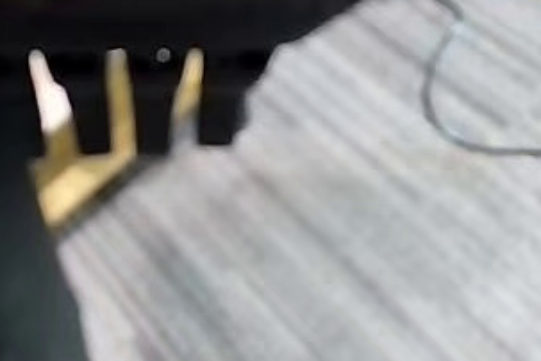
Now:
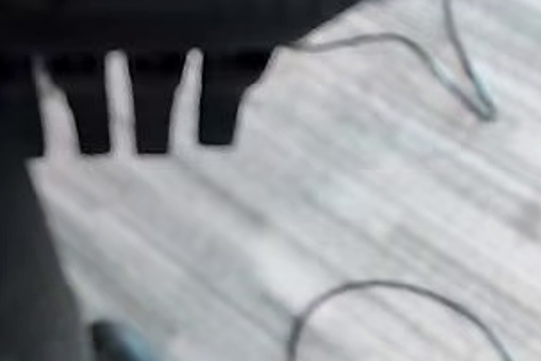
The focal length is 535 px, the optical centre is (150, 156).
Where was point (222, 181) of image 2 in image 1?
[368, 270]
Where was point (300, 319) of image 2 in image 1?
out of view
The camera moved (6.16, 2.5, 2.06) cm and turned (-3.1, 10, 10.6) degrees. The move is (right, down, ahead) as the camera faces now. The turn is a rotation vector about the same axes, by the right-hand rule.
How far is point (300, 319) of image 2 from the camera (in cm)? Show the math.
Same point in image 1: out of view, so can't triangulate
Depth by eye ≈ 52.2 cm
